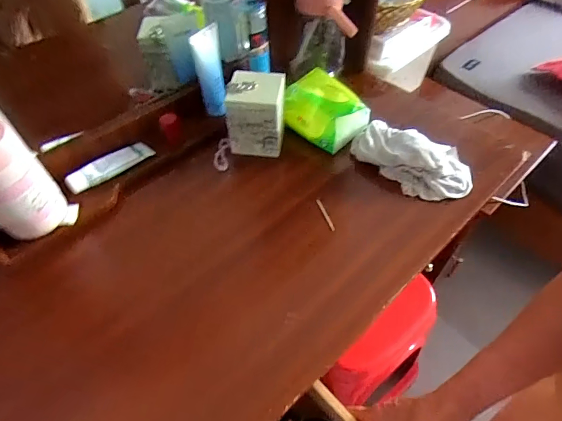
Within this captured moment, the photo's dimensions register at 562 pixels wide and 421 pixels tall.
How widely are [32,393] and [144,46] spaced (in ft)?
1.911

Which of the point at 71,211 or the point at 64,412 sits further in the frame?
the point at 71,211

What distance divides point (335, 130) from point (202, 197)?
0.244 meters

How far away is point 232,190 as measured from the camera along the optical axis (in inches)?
23.43

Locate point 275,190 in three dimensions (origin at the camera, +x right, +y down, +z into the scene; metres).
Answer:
(-0.009, -0.031, 0.593)

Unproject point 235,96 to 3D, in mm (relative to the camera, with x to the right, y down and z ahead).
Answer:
(-68, -171, 570)

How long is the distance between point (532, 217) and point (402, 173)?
96.0cm

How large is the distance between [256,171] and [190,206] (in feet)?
0.406

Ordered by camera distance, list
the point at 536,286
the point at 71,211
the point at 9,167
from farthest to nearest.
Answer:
1. the point at 536,286
2. the point at 71,211
3. the point at 9,167

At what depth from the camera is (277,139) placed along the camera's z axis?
61.2cm

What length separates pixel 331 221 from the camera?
0.562 metres

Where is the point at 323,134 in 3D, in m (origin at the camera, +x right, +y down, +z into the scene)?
(0.072, -0.127, 0.640)

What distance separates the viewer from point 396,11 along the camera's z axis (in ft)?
2.508

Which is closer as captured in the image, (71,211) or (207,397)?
(207,397)

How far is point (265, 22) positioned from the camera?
60.3 centimetres

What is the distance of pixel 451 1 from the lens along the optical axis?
1.452m

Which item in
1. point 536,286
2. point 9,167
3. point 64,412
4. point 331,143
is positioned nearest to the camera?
point 64,412

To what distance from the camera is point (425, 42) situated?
34.36 inches

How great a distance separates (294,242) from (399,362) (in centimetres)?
44.4

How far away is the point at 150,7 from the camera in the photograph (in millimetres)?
884

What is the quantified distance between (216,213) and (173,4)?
23.18 inches

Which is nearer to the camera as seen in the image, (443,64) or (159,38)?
(159,38)

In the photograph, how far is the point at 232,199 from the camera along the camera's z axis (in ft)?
1.919
